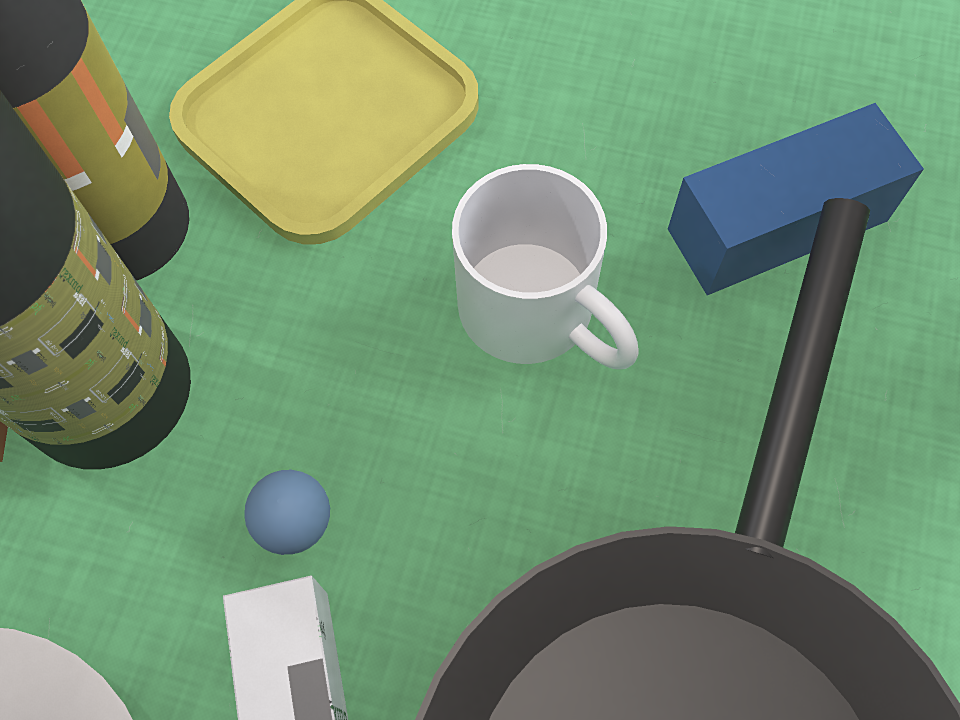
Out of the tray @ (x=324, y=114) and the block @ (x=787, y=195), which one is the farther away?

The tray sits farther back.

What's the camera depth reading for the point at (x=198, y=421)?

Its depth is about 509 millimetres.

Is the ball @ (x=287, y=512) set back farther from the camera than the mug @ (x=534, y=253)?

nope

